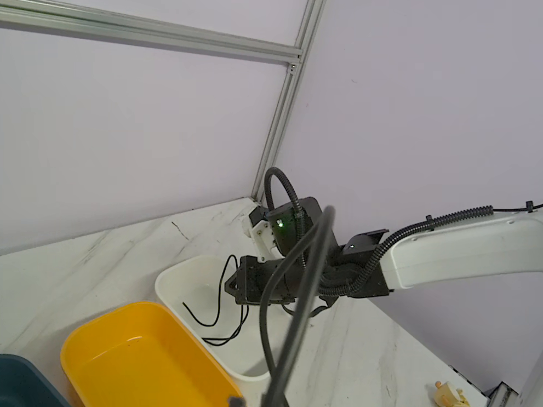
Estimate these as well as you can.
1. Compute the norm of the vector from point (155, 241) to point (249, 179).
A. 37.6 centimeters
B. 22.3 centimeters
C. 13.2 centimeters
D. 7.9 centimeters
A
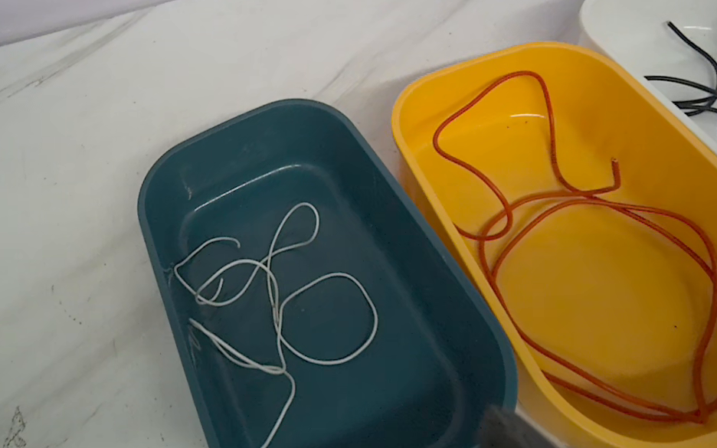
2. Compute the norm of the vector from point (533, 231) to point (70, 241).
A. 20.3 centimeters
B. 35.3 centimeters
B
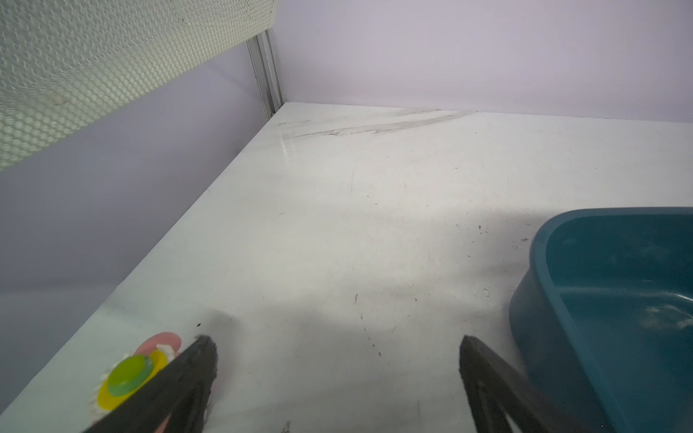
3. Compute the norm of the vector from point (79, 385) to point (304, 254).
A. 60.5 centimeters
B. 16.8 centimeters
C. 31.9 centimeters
B
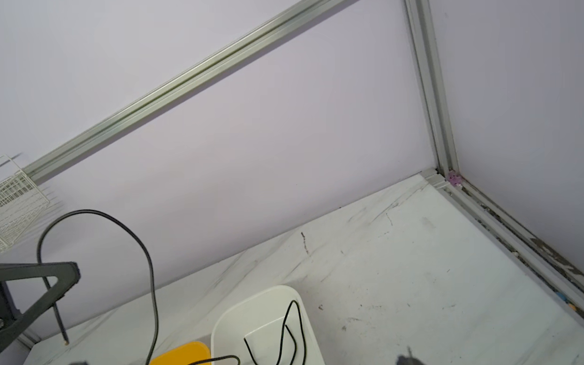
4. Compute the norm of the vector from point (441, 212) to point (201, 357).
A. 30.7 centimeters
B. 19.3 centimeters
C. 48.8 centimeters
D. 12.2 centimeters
C
